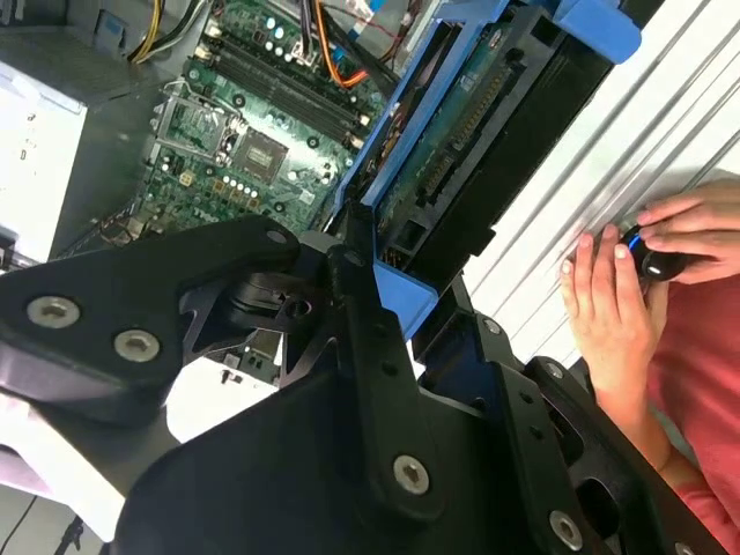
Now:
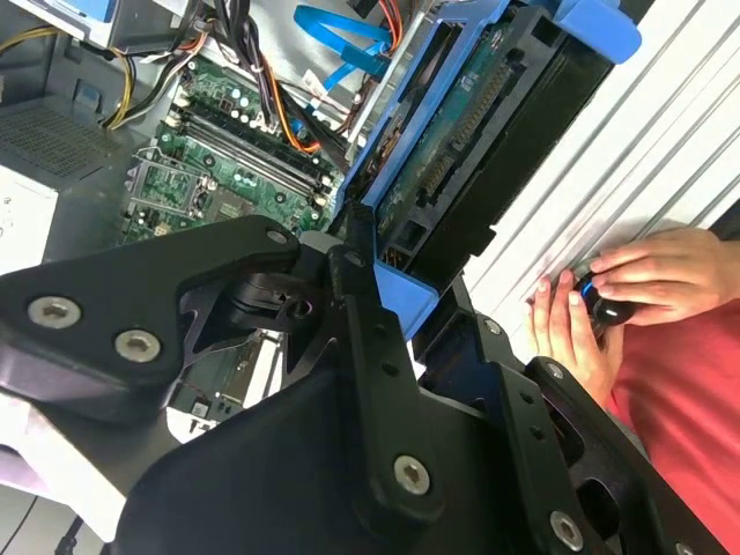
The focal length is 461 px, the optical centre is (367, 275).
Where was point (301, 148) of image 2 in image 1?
[340, 82]
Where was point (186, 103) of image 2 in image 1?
[218, 32]
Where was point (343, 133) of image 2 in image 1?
[388, 62]
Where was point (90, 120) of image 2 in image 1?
[114, 53]
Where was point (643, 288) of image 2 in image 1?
[697, 238]
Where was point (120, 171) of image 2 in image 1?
[146, 108]
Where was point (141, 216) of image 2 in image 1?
[166, 162]
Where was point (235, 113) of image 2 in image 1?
[269, 46]
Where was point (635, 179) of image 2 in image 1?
[687, 125]
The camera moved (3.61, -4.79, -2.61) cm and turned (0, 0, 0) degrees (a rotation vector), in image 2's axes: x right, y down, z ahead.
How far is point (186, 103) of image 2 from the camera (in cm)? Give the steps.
Same point in image 1: (218, 32)
Lens distortion: small
Without the rotation = (218, 32) rotated by (0, 0, 0) degrees = (218, 32)
Parallax in y = 32 − 103 = -71 px
Pixels from centre = 32 − 275 = -243 px
Depth = (focal length × move down − pixels from centre × move ahead) ÷ parallax = (461 × (-4.79) − (-243) × (-2.61)) ÷ (-71) = (-2208.19 − 634.23) ÷ (-71) = -2842.42 ÷ (-71) = 40.0 cm
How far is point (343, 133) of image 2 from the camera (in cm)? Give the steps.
Same point in image 1: (388, 62)
Lens distortion: small
Without the rotation = (388, 62) rotated by (0, 0, 0) degrees = (388, 62)
Parallax in y = 62 − 133 = -71 px
Pixels from centre = 62 − 275 = -213 px
Depth = (focal length × move down − pixels from centre × move ahead) ÷ parallax = (461 × (-4.79) − (-213) × (-2.61)) ÷ (-71) = (-2208.19 − 555.93) ÷ (-71) = -2764.12 ÷ (-71) = 38.9 cm
